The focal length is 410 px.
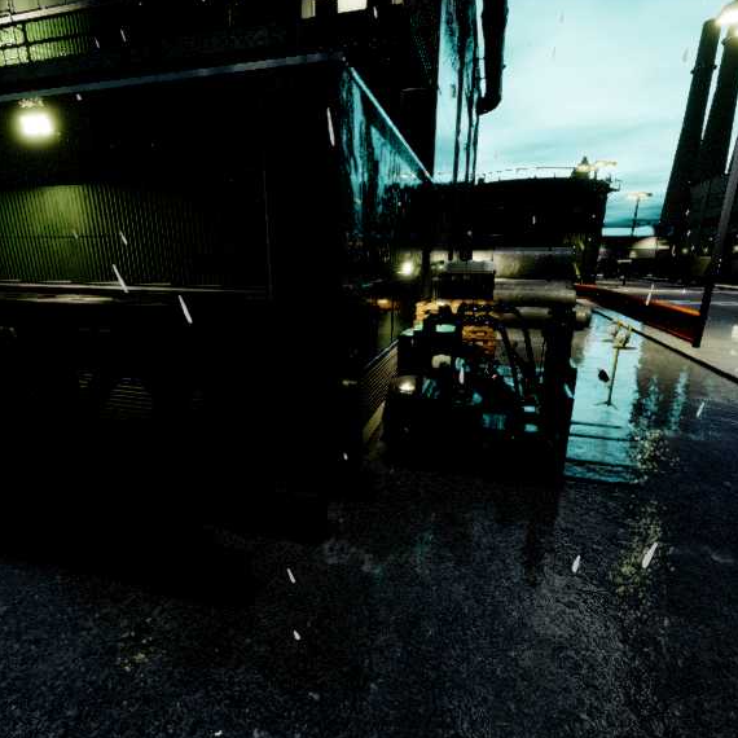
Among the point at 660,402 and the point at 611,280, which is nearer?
the point at 660,402

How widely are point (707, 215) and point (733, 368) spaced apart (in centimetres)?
7121

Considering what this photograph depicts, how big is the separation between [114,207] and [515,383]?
6.17m

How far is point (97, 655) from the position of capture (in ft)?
10.5

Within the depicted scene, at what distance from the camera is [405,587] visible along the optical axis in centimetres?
391

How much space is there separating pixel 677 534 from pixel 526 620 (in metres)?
2.49

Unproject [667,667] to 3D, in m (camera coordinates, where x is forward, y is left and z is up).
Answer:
(3.14, -2.30, -2.30)

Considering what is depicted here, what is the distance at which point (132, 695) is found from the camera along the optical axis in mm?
2906

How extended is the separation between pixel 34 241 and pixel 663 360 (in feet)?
52.8

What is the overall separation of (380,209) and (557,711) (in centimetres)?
711

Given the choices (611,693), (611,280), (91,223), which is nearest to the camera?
(611,693)

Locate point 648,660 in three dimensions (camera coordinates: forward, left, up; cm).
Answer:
(319, -219, -229)

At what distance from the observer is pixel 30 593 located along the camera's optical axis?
12.5 feet

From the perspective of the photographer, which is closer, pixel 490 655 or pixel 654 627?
pixel 490 655

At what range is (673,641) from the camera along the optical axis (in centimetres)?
336

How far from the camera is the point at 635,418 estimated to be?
8.21 meters

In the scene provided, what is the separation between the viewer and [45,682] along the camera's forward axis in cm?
299

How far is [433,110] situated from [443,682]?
1276cm

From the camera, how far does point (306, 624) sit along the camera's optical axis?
3.49 m

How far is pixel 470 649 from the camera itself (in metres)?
3.28

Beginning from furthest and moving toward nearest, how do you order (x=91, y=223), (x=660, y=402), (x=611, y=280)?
(x=611, y=280) → (x=660, y=402) → (x=91, y=223)

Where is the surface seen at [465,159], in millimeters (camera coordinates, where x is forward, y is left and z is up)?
(25401, -5862, 12645)

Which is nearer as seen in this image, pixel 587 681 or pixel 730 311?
pixel 587 681
